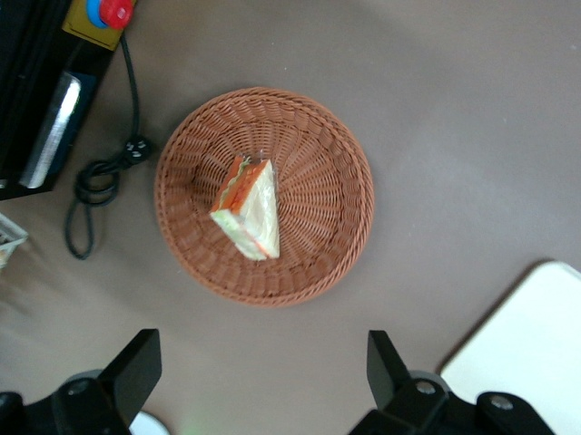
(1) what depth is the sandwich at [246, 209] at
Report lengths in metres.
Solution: 0.395 m.
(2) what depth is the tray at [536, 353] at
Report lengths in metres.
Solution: 0.537 m.
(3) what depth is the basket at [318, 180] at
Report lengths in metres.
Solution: 0.489 m.
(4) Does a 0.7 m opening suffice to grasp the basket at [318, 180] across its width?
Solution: Yes.
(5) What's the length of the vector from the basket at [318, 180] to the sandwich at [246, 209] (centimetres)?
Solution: 13.5 cm.
